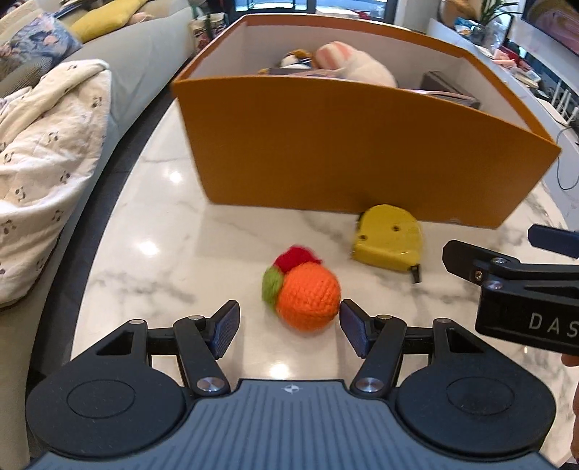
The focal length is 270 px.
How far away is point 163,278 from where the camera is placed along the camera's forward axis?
18.0 centimetres

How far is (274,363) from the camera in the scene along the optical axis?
0.156 metres

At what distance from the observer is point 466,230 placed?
0.209 metres

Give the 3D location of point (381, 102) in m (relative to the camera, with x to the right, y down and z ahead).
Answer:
(0.050, -0.075, 0.125)

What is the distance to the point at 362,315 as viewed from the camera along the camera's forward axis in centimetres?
10.9

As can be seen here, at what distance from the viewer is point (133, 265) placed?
0.601ft

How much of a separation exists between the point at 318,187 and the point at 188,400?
0.536 feet

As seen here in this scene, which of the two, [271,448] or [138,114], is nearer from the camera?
[271,448]

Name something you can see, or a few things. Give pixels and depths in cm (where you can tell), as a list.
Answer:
- white quilt (47, 174)
- orange box (344, 152): 16.0 cm
- marble table (152, 224): 20.3 cm
- crocheted orange ball (308, 297): 13.6 cm
- yellow tape measure (389, 239): 18.1 cm

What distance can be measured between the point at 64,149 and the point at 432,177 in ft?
2.069

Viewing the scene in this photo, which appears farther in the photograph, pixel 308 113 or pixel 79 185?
pixel 79 185

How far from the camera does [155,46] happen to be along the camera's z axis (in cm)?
71.9

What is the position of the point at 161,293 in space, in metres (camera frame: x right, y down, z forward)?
(-0.090, 0.036, 0.174)

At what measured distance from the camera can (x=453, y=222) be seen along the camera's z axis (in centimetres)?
20.8

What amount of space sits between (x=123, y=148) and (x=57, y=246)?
53.8 cm

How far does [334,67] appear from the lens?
9.16 inches

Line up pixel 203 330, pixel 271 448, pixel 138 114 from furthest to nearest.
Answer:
pixel 138 114 → pixel 203 330 → pixel 271 448

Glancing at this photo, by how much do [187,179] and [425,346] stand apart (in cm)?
22.6
